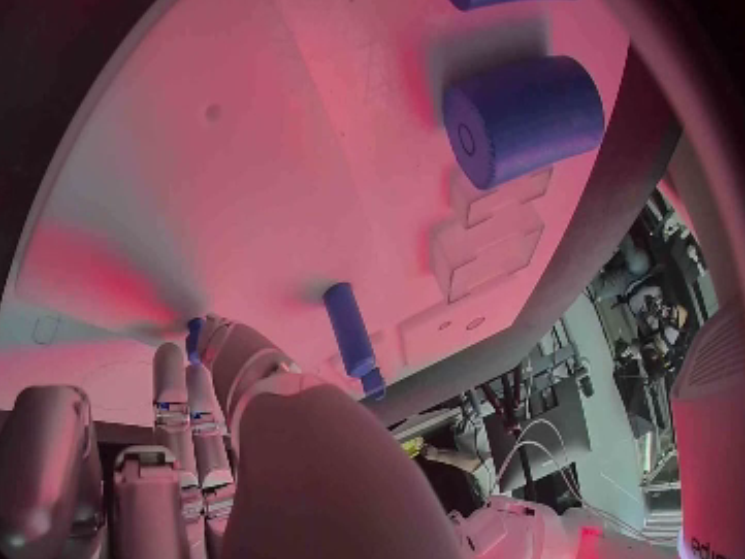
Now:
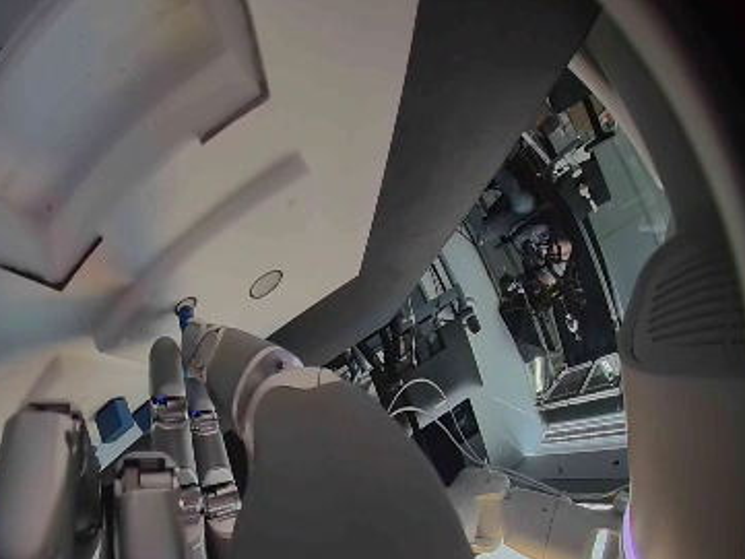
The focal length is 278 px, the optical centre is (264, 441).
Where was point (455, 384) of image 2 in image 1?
[565, 445]
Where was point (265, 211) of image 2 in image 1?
[492, 290]
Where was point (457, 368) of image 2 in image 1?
[567, 428]
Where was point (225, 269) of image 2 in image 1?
[465, 312]
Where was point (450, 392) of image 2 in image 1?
[559, 452]
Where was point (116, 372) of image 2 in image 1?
[388, 352]
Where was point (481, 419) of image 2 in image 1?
[585, 492]
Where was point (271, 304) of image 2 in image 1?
[465, 336]
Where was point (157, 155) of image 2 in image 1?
[489, 273]
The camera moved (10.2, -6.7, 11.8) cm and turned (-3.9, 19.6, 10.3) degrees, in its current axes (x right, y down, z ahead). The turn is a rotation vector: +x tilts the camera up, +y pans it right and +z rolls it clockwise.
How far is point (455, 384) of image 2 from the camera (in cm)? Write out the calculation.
Same point in image 1: (565, 445)
Lens distortion: too large to triangulate
Depth by eye ≈ 126.4 cm
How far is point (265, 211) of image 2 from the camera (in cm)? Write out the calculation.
Same point in image 1: (492, 290)
Lens distortion: too large to triangulate
Depth by eye ≈ 10.0 cm
